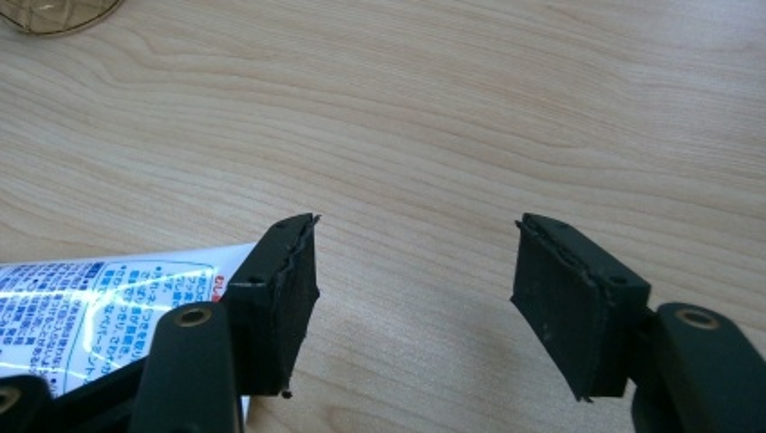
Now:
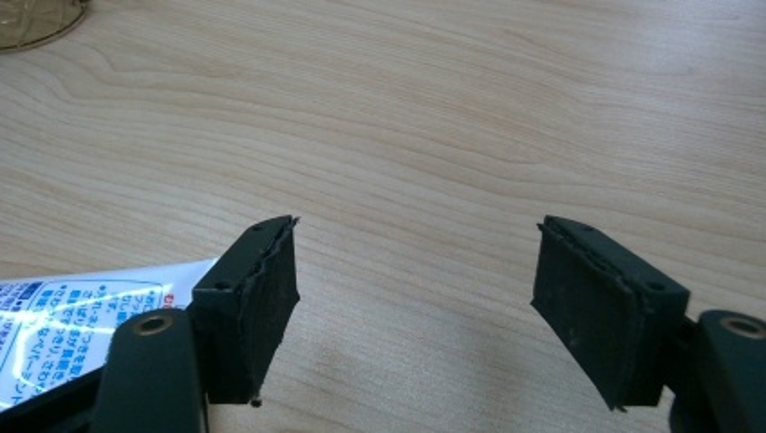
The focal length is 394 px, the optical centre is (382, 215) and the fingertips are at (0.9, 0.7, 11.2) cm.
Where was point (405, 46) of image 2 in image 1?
[443, 25]
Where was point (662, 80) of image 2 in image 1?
[718, 57]
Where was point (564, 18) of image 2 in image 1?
out of view
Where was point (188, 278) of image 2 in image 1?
[233, 262]
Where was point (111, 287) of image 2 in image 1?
[166, 269]
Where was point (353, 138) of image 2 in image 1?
[391, 121]
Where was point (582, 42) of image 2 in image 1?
[631, 17]
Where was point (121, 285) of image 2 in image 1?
[175, 267]
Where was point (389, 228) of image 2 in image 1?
[430, 212]
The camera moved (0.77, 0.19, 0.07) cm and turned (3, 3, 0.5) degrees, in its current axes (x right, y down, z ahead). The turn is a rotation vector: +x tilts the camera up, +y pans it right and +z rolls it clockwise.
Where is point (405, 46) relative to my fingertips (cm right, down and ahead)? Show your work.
In image 1: (443, 25)
Lens distortion: small
Without the rotation = (443, 25) rotated by (-3, -3, -0.5) degrees = (419, 51)
Parallax in x = 419 - 405 = 14 px
Pixels from centre = 419 - 382 = 37 px
Depth = (focal length × move right - pixels from centre × move ahead) / parallax = (394 × 0.77 - 37 × 0.07) / 14 = (303.38 - 2.59) / 14 = 300.79 / 14 = 21.5 cm
Right of the camera = (x - centre x) × depth / focal length = (405 - 382) × 21.5 / 394 = 1.3 cm
Down from the camera = (y - centre y) × depth / focal length = (46 - 215) × 21.5 / 394 = -9.2 cm
From the fingertips = (right, down, depth) - fingertips = (1.3, -9.2, 21.5) - (0.9, 0.7, 11.2) = (0.4, -9.9, 10.3) cm
If I closed now, would that point be between the fingertips? no
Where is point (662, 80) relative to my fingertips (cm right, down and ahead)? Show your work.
In image 1: (718, 57)
Lens distortion: small
Without the rotation = (718, 57) rotated by (-3, -3, -0.5) degrees = (677, 84)
Parallax in x = 677 - 662 = 15 px
Pixels from centre = 677 - 382 = 295 px
Depth = (focal length × move right - pixels from centre × move ahead) / parallax = (394 × 0.77 - 295 × 0.07) / 15 = (303.38 - 20.65) / 15 = 282.73 / 15 = 18.8 cm
Right of the camera ≈ 13.5 cm
Down from the camera ≈ -6.6 cm
From the fingertips = (right, down, depth) - fingertips = (13.5, -6.6, 18.8) - (0.9, 0.7, 11.2) = (12.6, -7.3, 7.6) cm
If I closed now, would that point be between the fingertips? no
